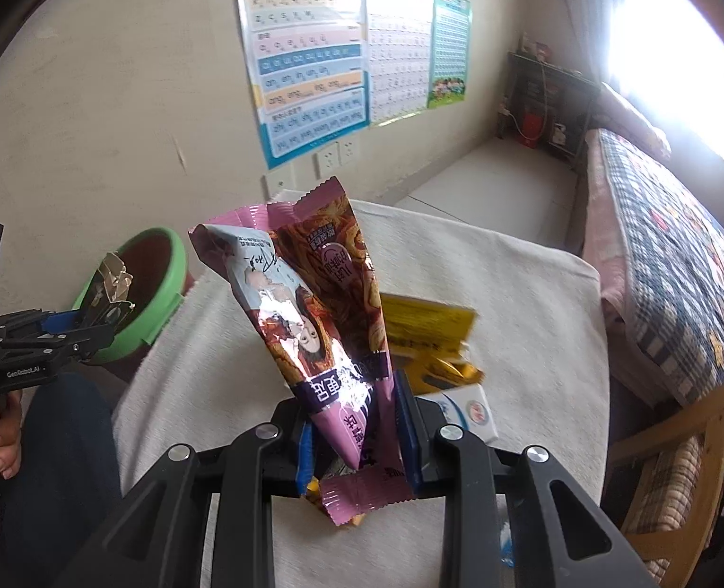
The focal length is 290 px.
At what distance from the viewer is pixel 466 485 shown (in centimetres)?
5.4

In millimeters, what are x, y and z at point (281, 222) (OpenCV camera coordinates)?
(-36, -32, 123)

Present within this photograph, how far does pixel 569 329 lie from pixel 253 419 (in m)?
0.371

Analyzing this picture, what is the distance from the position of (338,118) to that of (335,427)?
85.1 centimetres

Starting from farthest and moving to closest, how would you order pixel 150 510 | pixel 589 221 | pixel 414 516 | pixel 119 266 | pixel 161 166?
pixel 589 221 → pixel 161 166 → pixel 414 516 → pixel 119 266 → pixel 150 510

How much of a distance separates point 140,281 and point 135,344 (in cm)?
22.6

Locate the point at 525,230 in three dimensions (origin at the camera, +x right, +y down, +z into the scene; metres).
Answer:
(0.721, -0.288, 1.123)

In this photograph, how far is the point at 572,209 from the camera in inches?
47.45

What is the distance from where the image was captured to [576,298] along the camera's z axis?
32.0cm

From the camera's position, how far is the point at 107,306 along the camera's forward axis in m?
0.155

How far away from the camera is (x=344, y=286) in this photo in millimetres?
115

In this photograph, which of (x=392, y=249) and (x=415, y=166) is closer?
(x=392, y=249)

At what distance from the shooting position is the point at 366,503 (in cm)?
9.7

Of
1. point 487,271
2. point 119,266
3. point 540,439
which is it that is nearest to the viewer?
point 119,266

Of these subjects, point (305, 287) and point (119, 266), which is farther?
point (119, 266)

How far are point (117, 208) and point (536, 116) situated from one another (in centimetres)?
244.8

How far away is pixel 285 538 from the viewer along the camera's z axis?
0.173m

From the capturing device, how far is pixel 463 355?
28.0 cm

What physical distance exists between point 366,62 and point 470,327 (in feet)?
2.772

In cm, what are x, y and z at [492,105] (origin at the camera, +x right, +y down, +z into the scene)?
(88.1, -128.9, 152.2)

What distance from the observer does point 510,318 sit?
1.003 ft

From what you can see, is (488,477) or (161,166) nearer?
(488,477)

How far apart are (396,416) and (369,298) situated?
0.148ft
